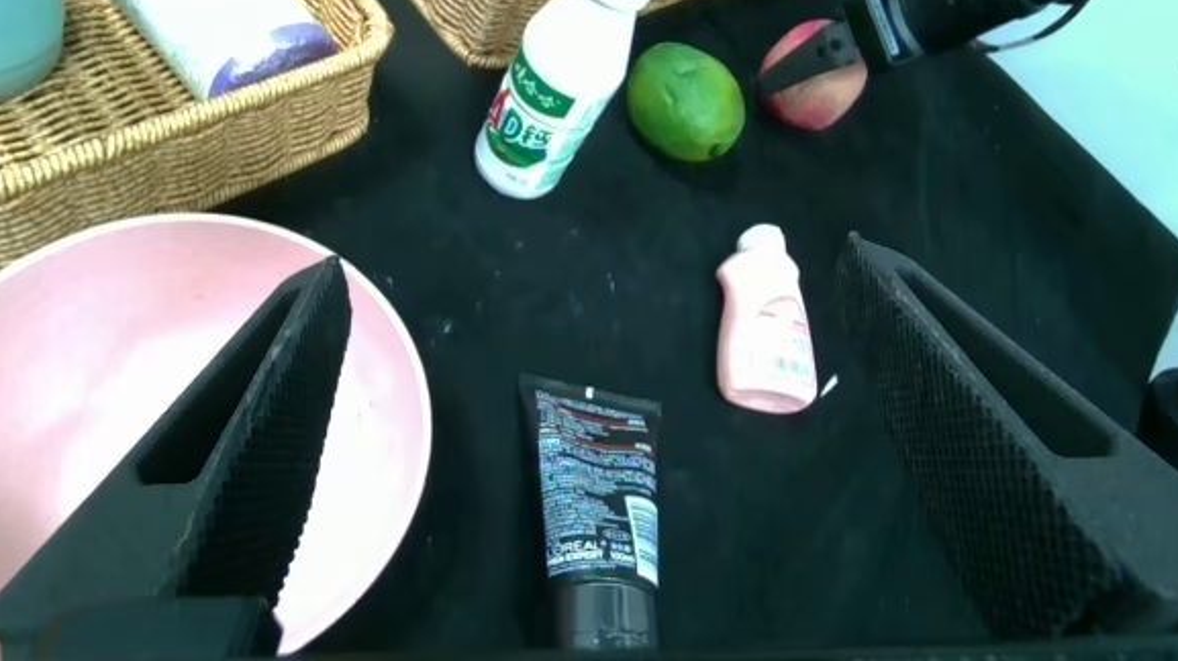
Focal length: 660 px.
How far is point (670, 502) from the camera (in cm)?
31.7
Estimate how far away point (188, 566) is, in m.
0.06
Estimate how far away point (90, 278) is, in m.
0.22
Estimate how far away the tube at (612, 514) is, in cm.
29.0
